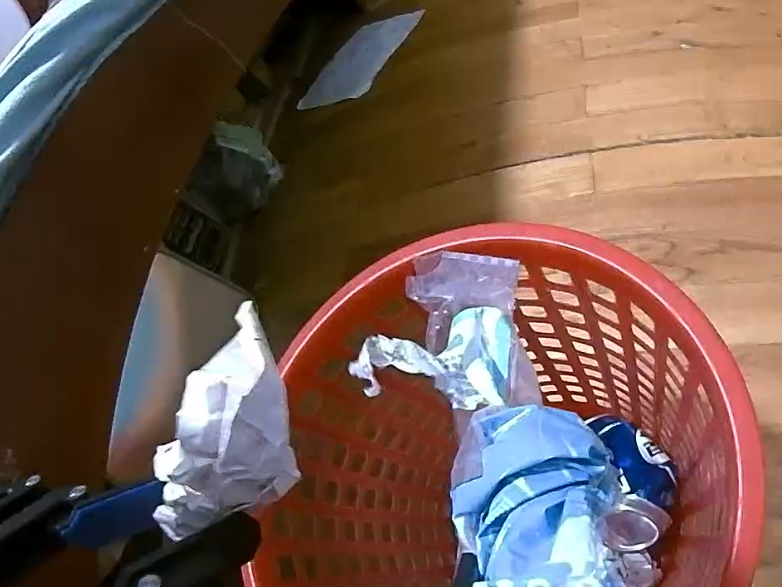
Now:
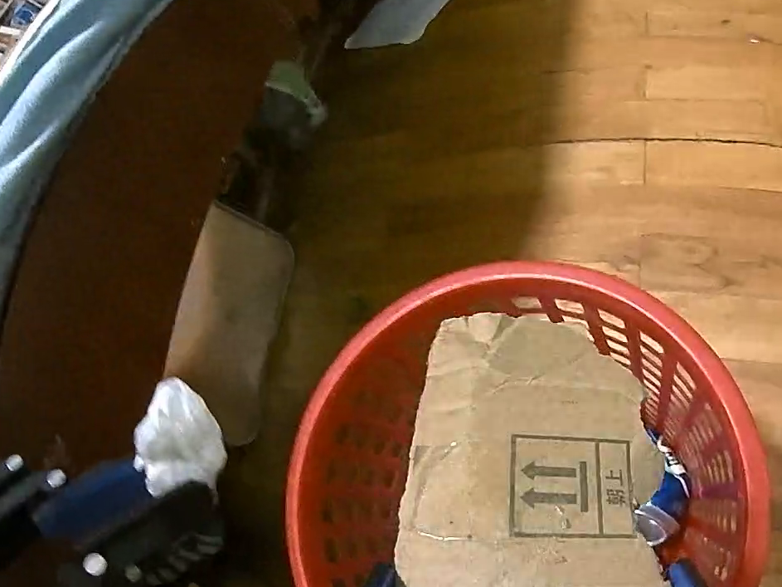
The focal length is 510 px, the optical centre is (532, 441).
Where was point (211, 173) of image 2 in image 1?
[165, 204]
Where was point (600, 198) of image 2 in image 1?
[553, 212]
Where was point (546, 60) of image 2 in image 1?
[489, 93]
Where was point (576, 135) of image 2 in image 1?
[524, 158]
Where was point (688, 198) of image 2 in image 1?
[639, 199]
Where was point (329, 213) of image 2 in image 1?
[292, 265]
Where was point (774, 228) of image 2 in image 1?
[729, 214]
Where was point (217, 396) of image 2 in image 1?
hidden
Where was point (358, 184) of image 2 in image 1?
[318, 234]
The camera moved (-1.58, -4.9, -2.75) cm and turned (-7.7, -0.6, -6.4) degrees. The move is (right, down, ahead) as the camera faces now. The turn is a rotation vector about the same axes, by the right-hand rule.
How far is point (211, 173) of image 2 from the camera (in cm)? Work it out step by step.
Same point in image 1: (165, 204)
Lens distortion: too large to triangulate
Depth ~ 28.4 cm
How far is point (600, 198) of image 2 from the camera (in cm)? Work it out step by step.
Same point in image 1: (553, 212)
Lens distortion: too large to triangulate
Depth ~ 51.5 cm
